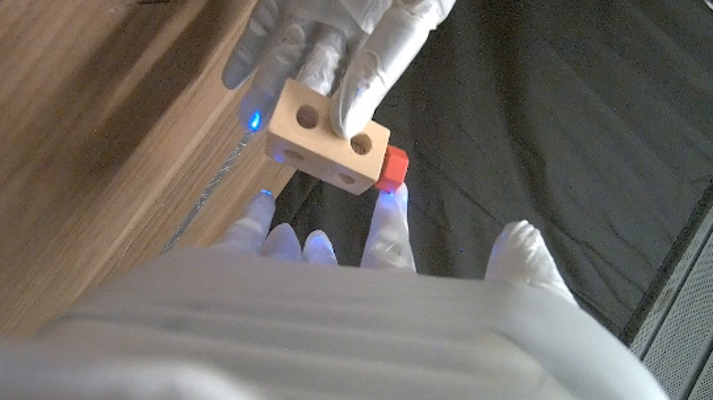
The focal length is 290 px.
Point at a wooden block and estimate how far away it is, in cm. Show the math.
Location: (305, 146)
Edge pixels: (273, 115), (382, 162)
Apparent span = sqrt((382 - 273)**2 + (162 - 115)**2) = 119 px
Actual span ~ 6.1 cm
Distance from the camera = focal length * actual span / apparent span = 290 * 6.1 / 119 = 14.9 cm
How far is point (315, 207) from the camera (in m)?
0.646
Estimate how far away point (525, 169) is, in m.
0.687
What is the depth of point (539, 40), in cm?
70.7
